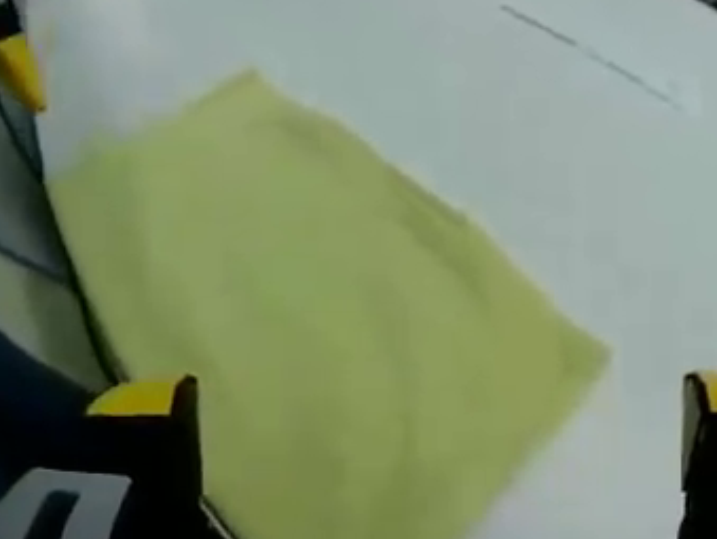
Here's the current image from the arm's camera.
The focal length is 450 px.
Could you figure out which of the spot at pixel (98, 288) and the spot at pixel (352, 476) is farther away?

spot at pixel (98, 288)

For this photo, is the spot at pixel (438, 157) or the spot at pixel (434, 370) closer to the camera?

spot at pixel (434, 370)

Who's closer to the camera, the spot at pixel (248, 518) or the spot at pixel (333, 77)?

spot at pixel (248, 518)

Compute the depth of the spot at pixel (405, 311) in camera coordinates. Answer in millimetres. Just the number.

248

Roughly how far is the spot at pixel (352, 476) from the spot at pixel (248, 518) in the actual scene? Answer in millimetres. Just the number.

54

